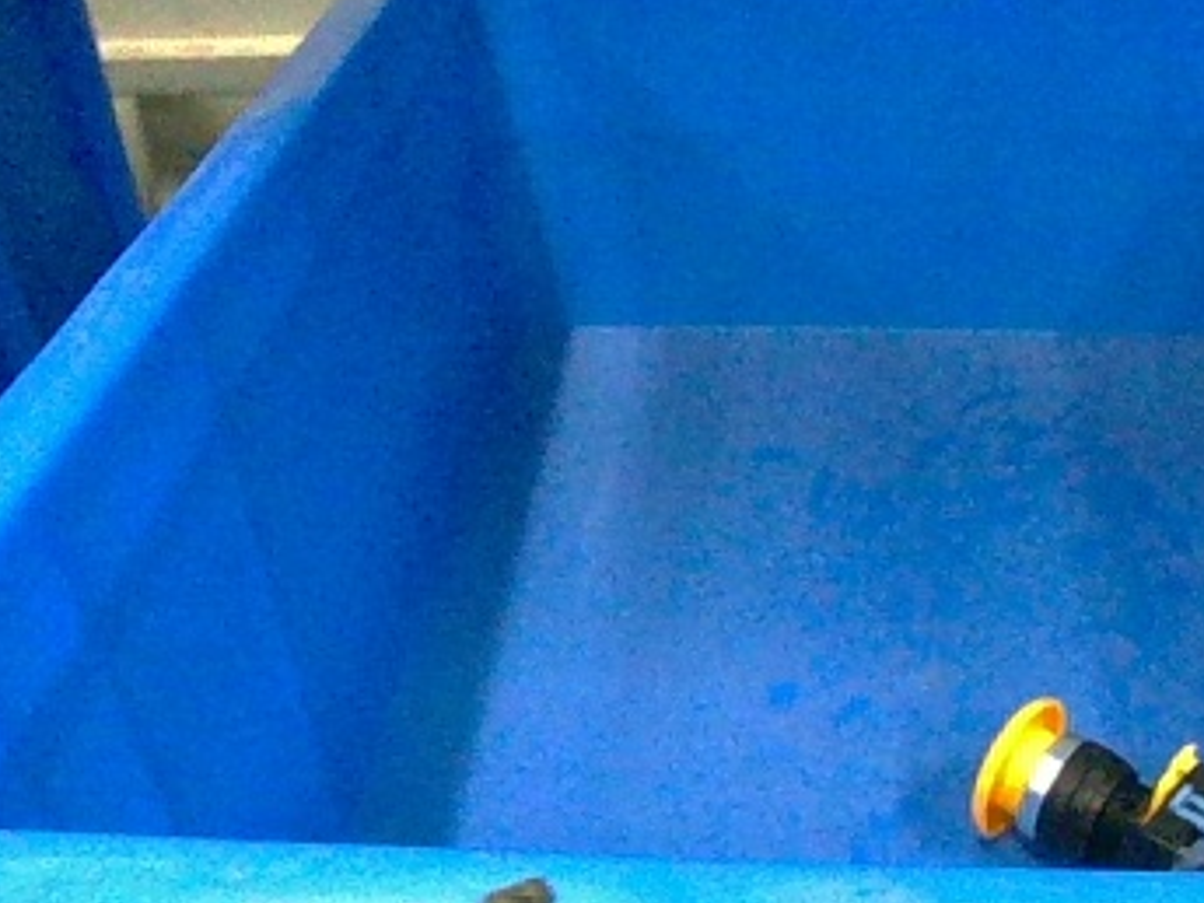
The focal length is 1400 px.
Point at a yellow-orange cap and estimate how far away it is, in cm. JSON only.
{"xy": [1041, 722], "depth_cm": 36.2}
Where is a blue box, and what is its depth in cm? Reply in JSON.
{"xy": [729, 344], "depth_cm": 56.7}
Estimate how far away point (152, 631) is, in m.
0.24
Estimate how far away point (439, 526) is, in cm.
43.8
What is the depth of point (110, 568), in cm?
22.6
